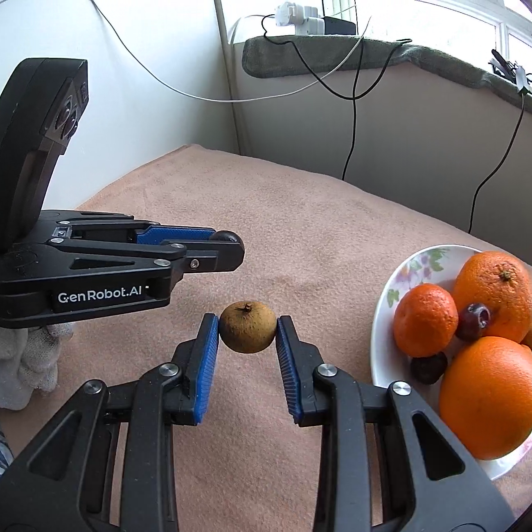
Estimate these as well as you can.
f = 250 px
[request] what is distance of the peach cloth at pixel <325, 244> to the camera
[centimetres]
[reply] Maybe 21.6 cm.
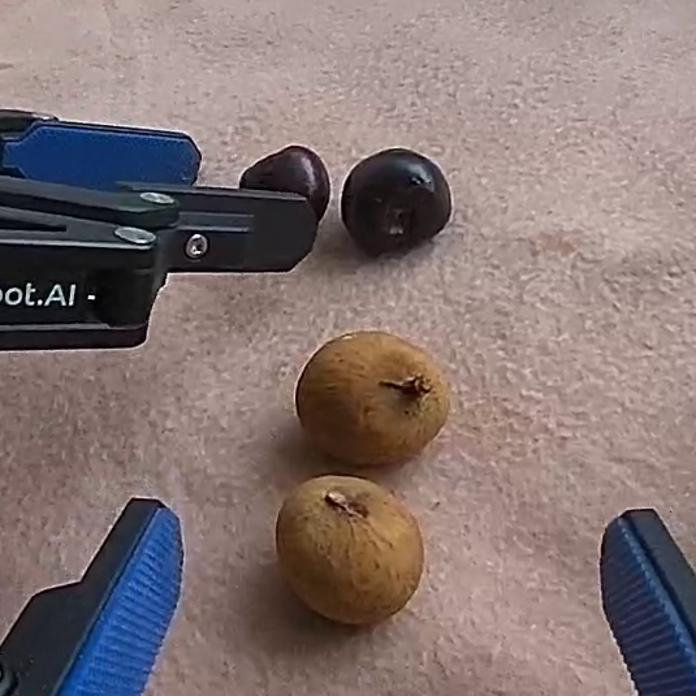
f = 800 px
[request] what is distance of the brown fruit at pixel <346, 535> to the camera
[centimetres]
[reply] Maybe 13.0 cm.
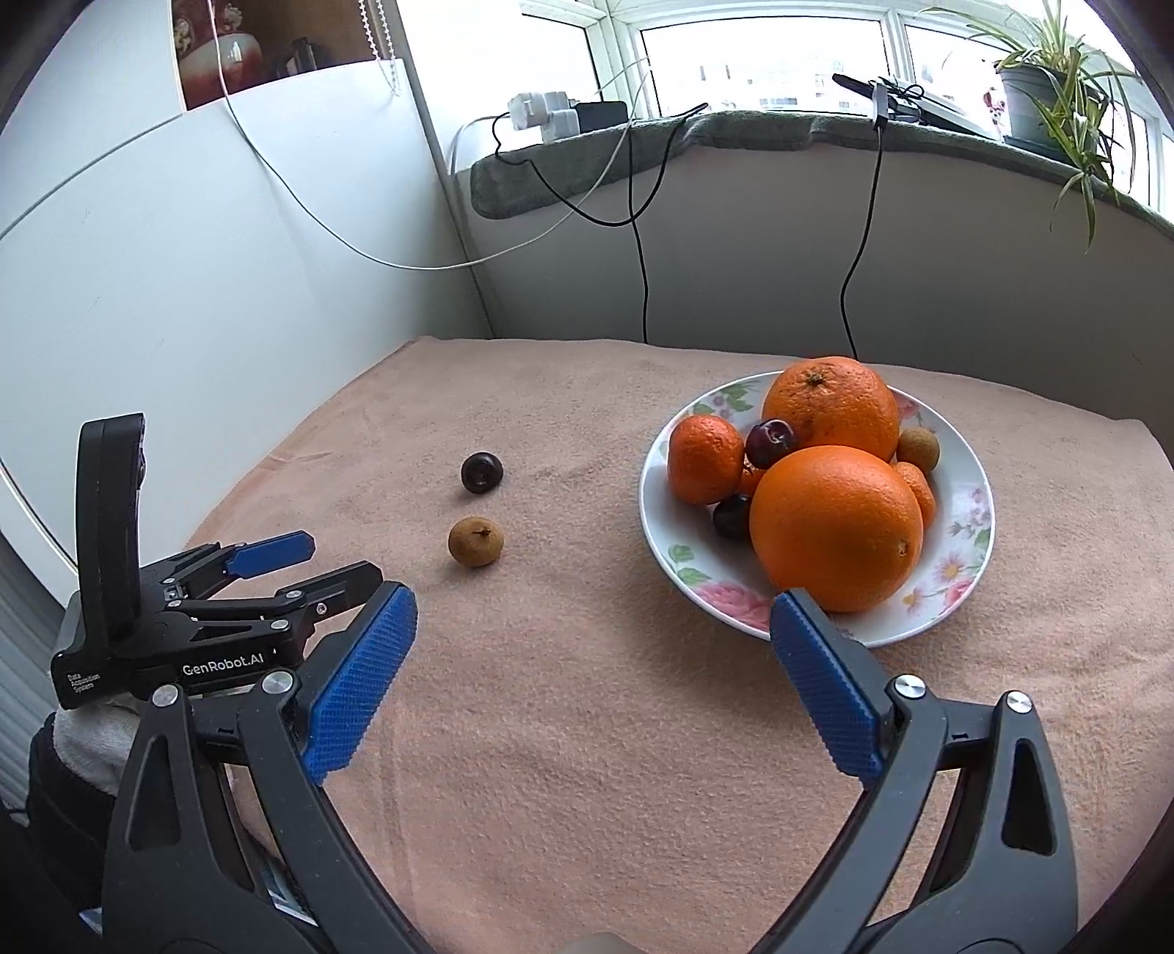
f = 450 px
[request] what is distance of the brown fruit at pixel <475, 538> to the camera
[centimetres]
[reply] Maybe 22.8 cm.
